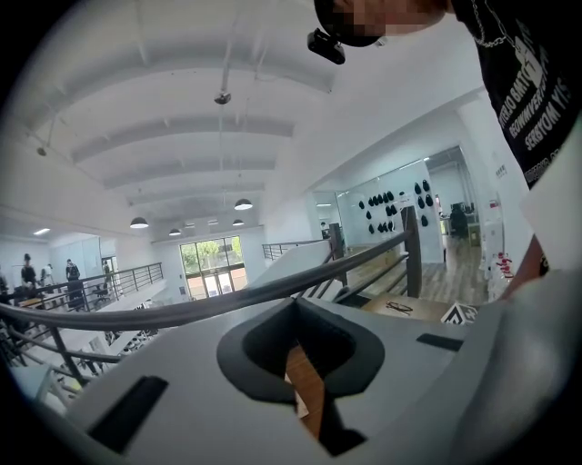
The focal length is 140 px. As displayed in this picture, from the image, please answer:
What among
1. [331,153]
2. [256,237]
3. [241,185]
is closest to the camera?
[331,153]

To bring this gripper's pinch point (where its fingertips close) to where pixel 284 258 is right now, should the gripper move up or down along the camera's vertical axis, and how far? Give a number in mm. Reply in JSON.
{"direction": "down", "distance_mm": 381}

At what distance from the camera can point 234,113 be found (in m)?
2.11

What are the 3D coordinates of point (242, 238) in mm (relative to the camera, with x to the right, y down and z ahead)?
(-2255, 330, 5980)

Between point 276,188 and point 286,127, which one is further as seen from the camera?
point 276,188

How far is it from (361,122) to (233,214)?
5700 mm

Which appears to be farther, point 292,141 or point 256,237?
point 256,237

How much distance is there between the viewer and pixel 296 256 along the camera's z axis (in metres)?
2.24

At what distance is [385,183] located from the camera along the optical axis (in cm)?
307.5

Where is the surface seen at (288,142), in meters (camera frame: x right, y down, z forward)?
(-0.099, -2.372, 3.281)

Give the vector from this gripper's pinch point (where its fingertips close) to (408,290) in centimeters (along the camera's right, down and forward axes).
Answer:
(126.8, 59.8, 106.5)

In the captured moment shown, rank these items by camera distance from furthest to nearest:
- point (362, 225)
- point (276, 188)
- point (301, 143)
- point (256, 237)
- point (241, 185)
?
point (256, 237)
point (241, 185)
point (276, 188)
point (362, 225)
point (301, 143)

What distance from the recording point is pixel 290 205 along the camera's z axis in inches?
160.39

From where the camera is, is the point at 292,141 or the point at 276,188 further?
the point at 276,188

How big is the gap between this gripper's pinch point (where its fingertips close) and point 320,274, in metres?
0.57

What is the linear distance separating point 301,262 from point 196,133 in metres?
3.31

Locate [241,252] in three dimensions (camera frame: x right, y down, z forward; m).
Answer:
(-2.330, 1.002, 6.030)

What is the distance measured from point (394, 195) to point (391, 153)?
1.30 meters

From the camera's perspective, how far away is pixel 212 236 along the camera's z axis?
17.995 feet

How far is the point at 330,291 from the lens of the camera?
2.40 meters

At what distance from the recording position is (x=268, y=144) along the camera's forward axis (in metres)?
3.38

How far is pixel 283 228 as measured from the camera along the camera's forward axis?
4.80 meters

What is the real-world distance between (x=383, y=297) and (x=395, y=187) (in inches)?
130.51

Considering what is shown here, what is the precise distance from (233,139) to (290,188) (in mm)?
1939

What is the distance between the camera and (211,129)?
2206mm

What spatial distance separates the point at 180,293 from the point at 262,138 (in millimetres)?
7470

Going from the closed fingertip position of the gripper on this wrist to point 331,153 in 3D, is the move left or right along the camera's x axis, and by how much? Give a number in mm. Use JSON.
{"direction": "right", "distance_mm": 679}
